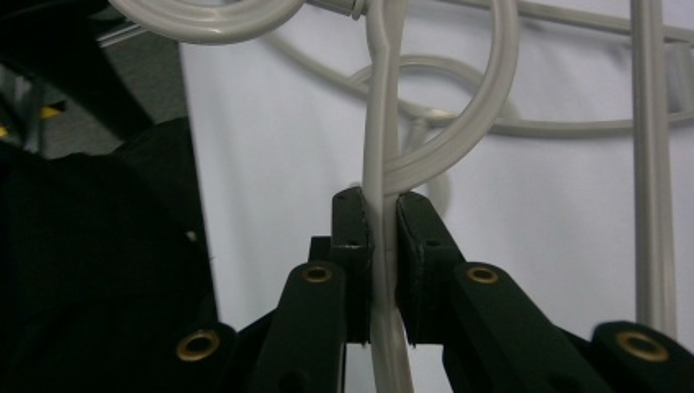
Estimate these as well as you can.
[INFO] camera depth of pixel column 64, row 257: 11.1 inches
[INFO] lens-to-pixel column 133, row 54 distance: 59.2 inches
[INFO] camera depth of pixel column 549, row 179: 8.8 inches
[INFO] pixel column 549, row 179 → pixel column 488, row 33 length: 4.7 inches
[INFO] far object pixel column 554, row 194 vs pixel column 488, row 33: Pixel column 488, row 33
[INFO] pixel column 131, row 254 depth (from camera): 12.6 inches
